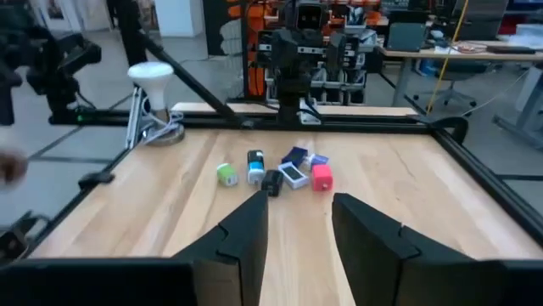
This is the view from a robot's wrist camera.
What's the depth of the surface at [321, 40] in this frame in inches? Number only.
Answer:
19
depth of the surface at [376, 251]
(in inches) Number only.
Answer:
3
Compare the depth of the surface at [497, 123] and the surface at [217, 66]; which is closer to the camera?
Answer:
surface at [497, 123]
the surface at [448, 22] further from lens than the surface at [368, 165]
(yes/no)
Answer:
Yes
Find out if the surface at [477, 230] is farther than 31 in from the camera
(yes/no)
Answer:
No
